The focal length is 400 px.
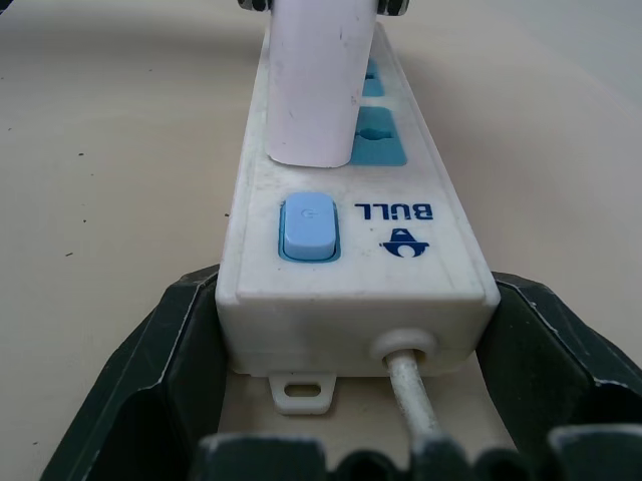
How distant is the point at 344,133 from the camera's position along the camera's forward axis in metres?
0.095

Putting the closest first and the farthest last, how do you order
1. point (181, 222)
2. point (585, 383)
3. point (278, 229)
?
point (585, 383) < point (278, 229) < point (181, 222)

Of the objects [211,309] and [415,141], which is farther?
[415,141]

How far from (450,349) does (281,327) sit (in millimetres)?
36

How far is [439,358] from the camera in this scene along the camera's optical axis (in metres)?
0.084

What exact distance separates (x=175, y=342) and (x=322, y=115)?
58mm

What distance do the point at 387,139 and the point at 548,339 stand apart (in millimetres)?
66

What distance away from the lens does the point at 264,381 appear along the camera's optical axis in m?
0.095

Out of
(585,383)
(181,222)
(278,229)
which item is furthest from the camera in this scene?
(181,222)

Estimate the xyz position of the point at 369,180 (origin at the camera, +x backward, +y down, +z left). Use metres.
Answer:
(-0.096, -0.014, -0.013)

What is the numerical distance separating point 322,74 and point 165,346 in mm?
63

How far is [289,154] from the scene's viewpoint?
97 millimetres

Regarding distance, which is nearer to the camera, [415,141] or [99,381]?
[99,381]

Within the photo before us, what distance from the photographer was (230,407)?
9.0 centimetres

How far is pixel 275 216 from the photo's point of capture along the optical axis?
0.087m

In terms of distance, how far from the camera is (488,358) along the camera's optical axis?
0.081m

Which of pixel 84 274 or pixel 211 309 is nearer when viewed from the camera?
pixel 211 309

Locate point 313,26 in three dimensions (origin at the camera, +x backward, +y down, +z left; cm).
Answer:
(-7.9, -4.3, 0.0)

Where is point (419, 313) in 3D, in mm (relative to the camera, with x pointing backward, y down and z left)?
(-76, 14, -20)

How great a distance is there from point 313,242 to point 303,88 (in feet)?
0.117

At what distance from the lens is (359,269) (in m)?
0.077

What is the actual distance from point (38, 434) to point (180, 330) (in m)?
0.047

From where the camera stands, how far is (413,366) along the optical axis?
79mm
